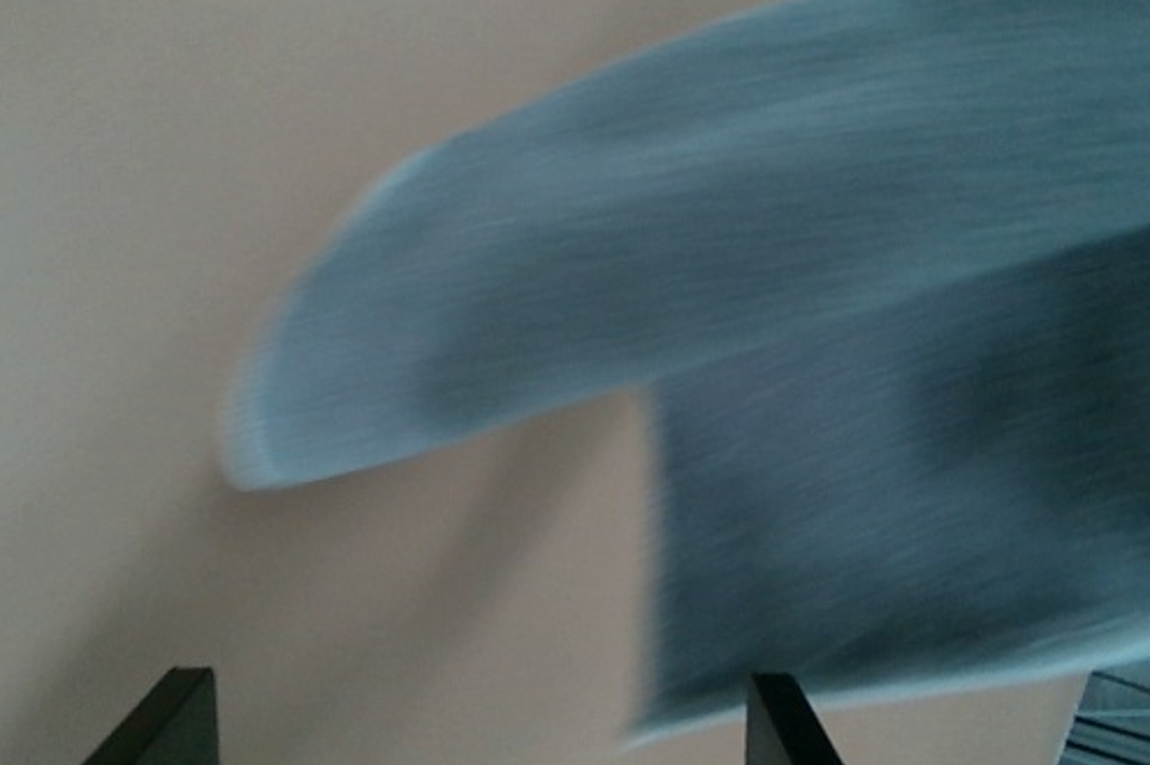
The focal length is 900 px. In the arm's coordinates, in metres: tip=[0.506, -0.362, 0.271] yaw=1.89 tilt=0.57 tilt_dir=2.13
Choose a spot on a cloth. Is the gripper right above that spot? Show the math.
Cloth: at (919, 230)
Where the gripper would land: (194, 515)
Error right in the image ≈ 0.140 m
Error up in the image ≈ 0.097 m
Image right, in the arm's axes = (cos(yaw), sin(yaw)) = (cos(1.89), sin(1.89)) = (-0.314, 0.949)
Image up, in the arm's axes = (-sin(yaw), cos(yaw)) = (-0.949, -0.314)
Move = error right × image right + error up × image up = 0.140 × (-0.314, 0.949) + 0.097 × (-0.949, -0.314) = (-0.136, 0.102) m
New position = tip + move = (0.506, -0.362) + (-0.136, 0.102) = (0.370, -0.260) m
Length of the move = √((-0.136)² + 0.102²) = 0.170 m
Lined up (within 0.02 m)? 0.170 ≥ 0.02, so no
